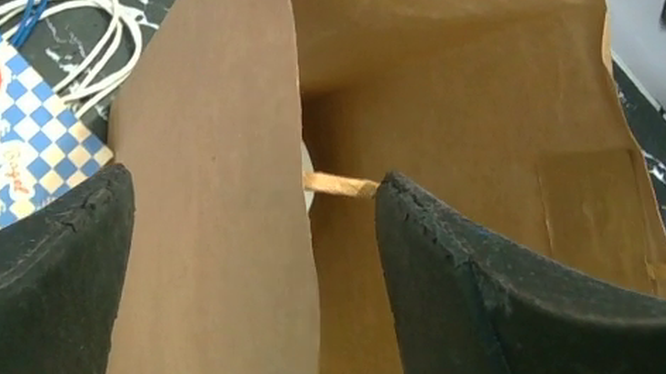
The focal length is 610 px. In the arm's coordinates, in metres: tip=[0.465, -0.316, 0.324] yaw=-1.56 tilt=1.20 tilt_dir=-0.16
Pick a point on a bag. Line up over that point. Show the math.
Bag: at (357, 9)
Going straight down, the gripper lands at: (91, 244)
Error right in the image: about 0.072 m
Error up in the image: about 0.083 m
Image right, in the arm's axes = (cos(yaw), sin(yaw)) = (cos(-1.56), sin(-1.56)) = (0.011, -1.000)
Image up, in the arm's axes = (-sin(yaw), cos(yaw)) = (1.000, 0.011)
Move = error right * image right + error up * image up = 0.072 * (0.011, -1.000) + 0.083 * (1.000, 0.011) = (0.084, -0.071) m
New position = tip + move = (0.465, -0.316) + (0.084, -0.071) = (0.549, -0.387) m
Length of the move = sqrt(0.084^2 + (-0.071)^2) = 0.110 m
Already lined up (within 0.02 m)? 0.110 >= 0.02, so no
